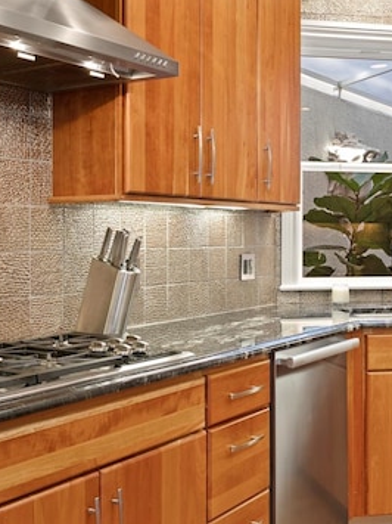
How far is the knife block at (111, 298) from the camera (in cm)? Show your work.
Endpoints: (108, 262), (90, 333)
Physical span: about 23.3 cm
Span in pixels = sqrt((108 - 90)^2 + (333 - 262)^2) = 73 px
Focal length: about 800 px
Distance from the camera = focal length * physical span / span in pixels = 800 * 23.3 / 73 = 255.3 cm
